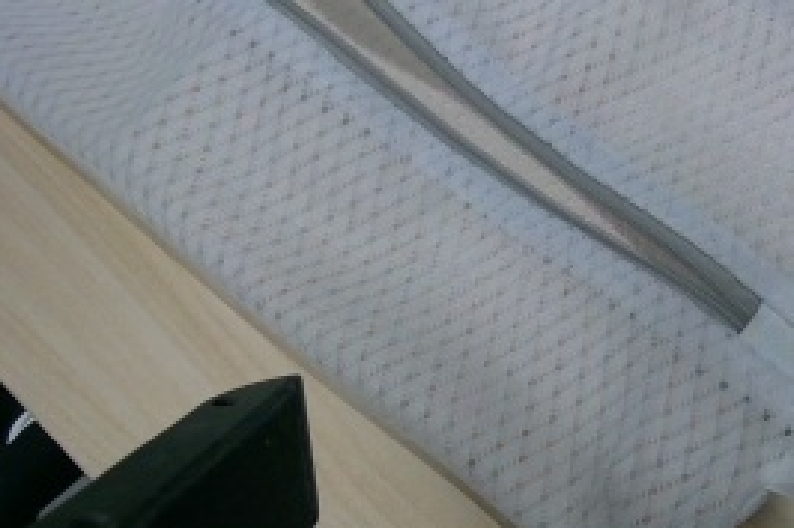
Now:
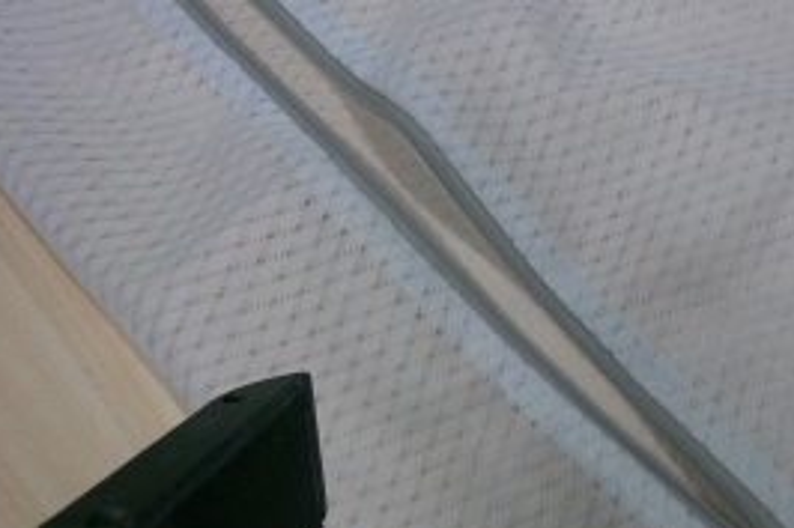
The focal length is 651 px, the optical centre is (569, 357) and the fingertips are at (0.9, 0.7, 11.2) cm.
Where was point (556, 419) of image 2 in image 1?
[505, 208]
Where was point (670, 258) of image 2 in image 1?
[595, 51]
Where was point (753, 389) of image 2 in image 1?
[689, 157]
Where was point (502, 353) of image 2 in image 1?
[449, 158]
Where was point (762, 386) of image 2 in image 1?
[697, 153]
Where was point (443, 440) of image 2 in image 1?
[403, 242]
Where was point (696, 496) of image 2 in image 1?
[642, 255]
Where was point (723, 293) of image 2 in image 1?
[651, 77]
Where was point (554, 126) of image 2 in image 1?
out of view
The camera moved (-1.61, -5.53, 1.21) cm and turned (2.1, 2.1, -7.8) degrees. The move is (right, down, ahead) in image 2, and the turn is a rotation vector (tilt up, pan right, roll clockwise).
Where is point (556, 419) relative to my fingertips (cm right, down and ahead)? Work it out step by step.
Same point in image 1: (505, 208)
Lens distortion: small
Without the rotation = (505, 208) rotated by (-2.1, -2.1, 7.8) degrees = (501, 223)
Shift in y = 223 - 419 = -196 px
Pixels from centre = 223 - 357 = -134 px
Depth = (focal length * move down - pixels from centre * move ahead) / shift = (651 * (-5.53) - (-134) * 1.21) / (-196) = (-3600.03 - (-162.14)) / (-196) = -3437.89 / (-196) = 17.5 cm
Right of the camera = (x - centre x) * depth / focal length = (556 - 569) * 17.5 / 651 = -0.3 cm
Down from the camera = (y - centre y) * depth / focal length = (419 - 357) * 17.5 / 651 = 1.7 cm
Offset = (right, down, depth) - fingertips = (-0.3, 1.7, 17.5) - (0.9, 0.7, 11.2) = (-1.2, 1.0, 6.3) cm
Is that point where the fingertips would close? no
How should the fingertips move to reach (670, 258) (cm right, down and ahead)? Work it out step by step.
Same point in image 1: (595, 51)
Lens distortion: small
Without the rotation = (595, 51) rotated by (-2.1, -2.1, 7.8) degrees = (610, 85)
Shift in y = 85 - 258 = -173 px
Pixels from centre = 85 - 357 = -272 px
Depth = (focal length * move down - pixels from centre * move ahead) / shift = (651 * (-5.53) - (-272) * 1.21) / (-173) = (-3600.03 - (-329.12)) / (-173) = -3270.91 / (-173) = 18.9 cm
Right of the camera = (x - centre x) * depth / focal length = (670 - 569) * 18.9 / 651 = 2.9 cm
Down from the camera = (y - centre y) * depth / focal length = (258 - 357) * 18.9 / 651 = -2.9 cm
Offset = (right, down, depth) - fingertips = (2.9, -2.9, 18.9) - (0.9, 0.7, 11.2) = (2.0, -3.6, 7.7) cm
Is that point where the fingertips would close? no
